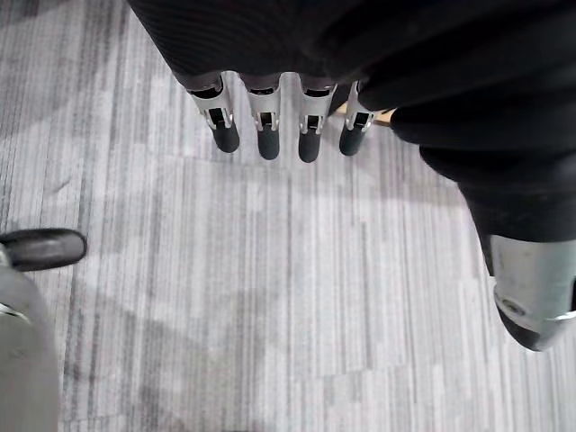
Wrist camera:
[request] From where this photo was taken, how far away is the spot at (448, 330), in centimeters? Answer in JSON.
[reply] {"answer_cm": 76.0}
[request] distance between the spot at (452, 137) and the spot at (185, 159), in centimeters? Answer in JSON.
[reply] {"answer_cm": 58.2}
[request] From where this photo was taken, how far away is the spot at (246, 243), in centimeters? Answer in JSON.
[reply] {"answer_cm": 58.9}
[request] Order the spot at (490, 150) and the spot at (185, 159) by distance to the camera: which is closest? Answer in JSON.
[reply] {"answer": "spot at (490, 150)"}
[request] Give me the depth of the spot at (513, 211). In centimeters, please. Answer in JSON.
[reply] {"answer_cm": 7.7}
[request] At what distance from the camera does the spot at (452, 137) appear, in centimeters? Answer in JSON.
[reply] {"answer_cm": 6.9}
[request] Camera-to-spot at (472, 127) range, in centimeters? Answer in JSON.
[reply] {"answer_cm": 6.3}
